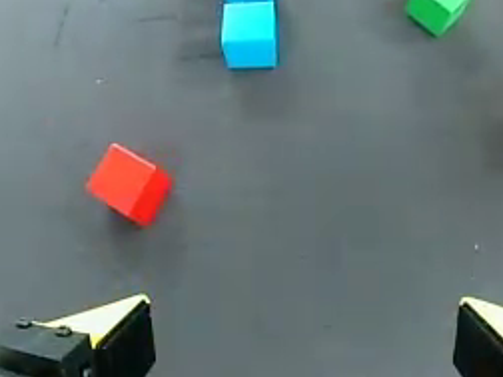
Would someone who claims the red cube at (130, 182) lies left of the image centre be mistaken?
No
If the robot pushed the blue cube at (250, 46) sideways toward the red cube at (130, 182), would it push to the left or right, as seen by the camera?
Left
